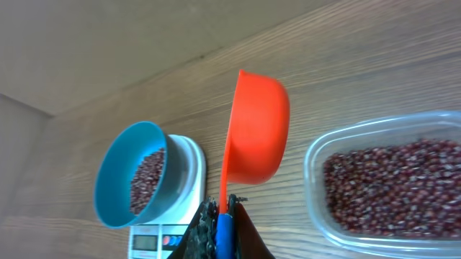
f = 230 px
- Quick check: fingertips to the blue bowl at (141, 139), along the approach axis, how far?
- ~30.8 cm
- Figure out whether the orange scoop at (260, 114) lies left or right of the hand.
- Right
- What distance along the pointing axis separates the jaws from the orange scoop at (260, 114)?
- ~2.9 cm
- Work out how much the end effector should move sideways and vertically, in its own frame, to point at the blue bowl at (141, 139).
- 16.2 cm to the left / 12.6 cm down
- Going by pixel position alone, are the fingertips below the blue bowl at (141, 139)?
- Yes
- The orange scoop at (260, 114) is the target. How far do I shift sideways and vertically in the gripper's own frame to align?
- 1.5 cm to the right / 3.2 cm up
